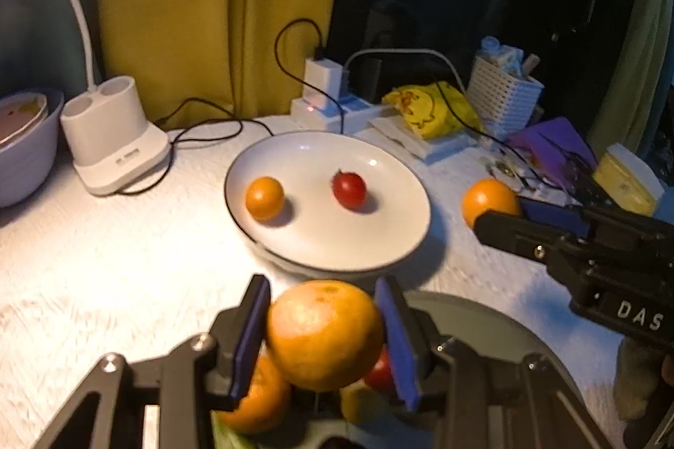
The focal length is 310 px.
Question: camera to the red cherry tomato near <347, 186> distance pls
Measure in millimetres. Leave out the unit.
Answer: 267

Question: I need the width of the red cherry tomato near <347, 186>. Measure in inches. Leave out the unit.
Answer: 1.4

